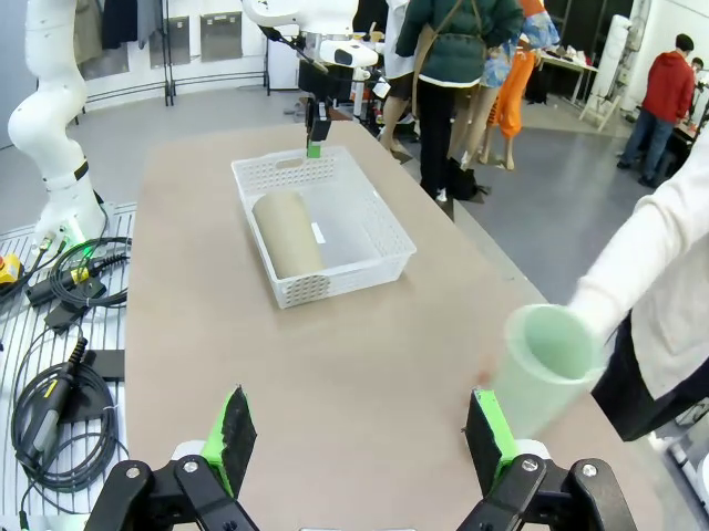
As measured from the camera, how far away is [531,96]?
443.3 cm

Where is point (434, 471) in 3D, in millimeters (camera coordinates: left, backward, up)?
(-86, -405, -212)

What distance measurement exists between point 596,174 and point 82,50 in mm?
4813

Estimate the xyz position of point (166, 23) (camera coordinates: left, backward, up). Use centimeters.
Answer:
(173.8, -284.6, 234.2)

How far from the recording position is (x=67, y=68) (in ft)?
1.87

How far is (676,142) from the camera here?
308.3 cm

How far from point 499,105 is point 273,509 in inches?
112.89

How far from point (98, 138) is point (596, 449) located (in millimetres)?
3641

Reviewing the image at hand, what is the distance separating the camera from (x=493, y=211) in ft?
8.04

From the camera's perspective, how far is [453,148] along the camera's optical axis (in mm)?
2349

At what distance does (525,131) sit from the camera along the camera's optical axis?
368.8 centimetres

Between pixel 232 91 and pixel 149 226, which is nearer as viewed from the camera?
pixel 149 226

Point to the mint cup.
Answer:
[543,371]

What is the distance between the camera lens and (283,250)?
541 mm

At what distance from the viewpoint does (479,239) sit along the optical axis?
221.3 centimetres

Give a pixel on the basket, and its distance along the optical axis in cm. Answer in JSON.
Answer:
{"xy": [334, 282], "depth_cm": 55.2}

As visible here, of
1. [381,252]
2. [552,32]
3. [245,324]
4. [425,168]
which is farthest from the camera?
[425,168]

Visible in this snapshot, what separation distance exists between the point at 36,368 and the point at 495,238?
2232 millimetres

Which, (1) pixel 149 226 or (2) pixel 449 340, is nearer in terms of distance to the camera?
(2) pixel 449 340
